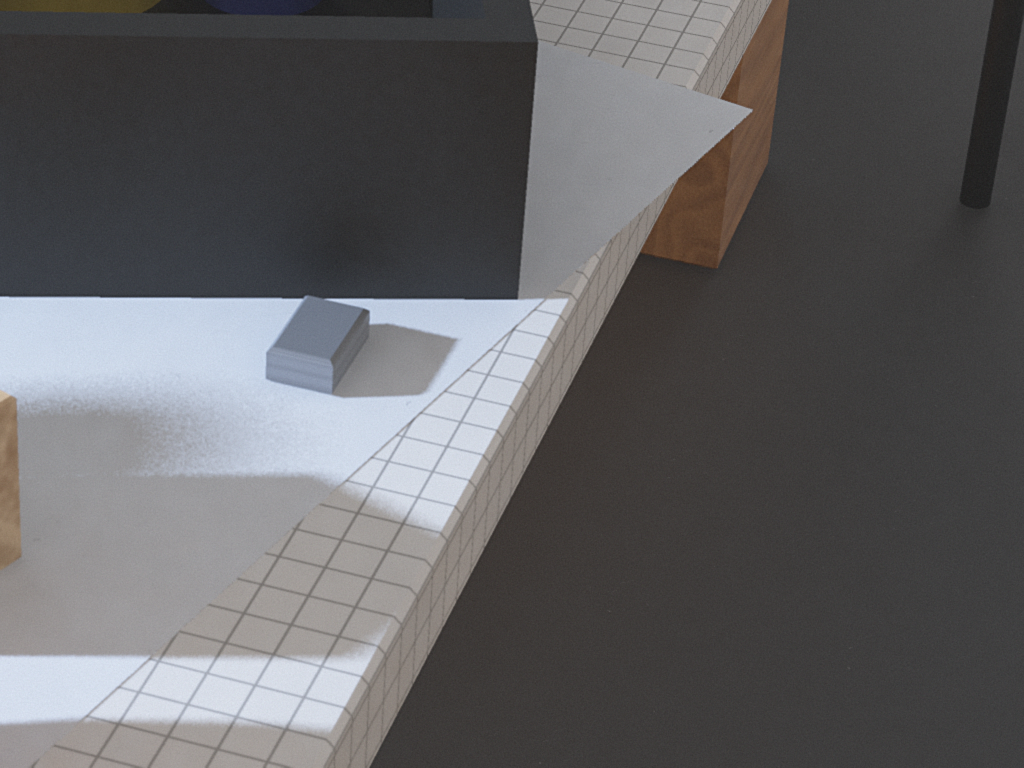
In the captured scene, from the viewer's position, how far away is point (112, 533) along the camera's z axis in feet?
2.268

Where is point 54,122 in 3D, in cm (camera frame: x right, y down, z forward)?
(-11.2, -6.4, 74.3)

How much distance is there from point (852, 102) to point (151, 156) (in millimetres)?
2168

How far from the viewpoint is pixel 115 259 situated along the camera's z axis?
76.7cm

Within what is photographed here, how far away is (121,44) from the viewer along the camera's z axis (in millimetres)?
733

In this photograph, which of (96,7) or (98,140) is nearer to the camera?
(98,140)

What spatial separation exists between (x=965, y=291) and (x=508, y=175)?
1.878 meters

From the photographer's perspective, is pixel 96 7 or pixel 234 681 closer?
pixel 234 681

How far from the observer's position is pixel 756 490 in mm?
2338

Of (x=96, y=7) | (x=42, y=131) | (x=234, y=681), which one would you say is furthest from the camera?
(x=96, y=7)

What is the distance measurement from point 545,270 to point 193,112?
0.355ft

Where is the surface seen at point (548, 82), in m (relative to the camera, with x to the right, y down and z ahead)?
(0.011, -0.088, 0.884)

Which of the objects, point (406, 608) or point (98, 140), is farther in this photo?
point (98, 140)

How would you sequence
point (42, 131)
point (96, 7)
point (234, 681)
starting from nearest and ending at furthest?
point (234, 681)
point (42, 131)
point (96, 7)

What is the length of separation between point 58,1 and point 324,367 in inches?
7.65

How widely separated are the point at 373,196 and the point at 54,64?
87 millimetres

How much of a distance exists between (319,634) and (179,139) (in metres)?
0.147

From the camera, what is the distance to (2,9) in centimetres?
87.5

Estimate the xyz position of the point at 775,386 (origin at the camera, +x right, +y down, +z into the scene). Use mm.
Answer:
(214, 2, 2459)

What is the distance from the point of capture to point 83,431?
2.374 ft

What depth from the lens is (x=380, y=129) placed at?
0.753 metres

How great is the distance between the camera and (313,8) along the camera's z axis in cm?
90.6

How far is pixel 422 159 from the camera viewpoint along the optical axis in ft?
2.488
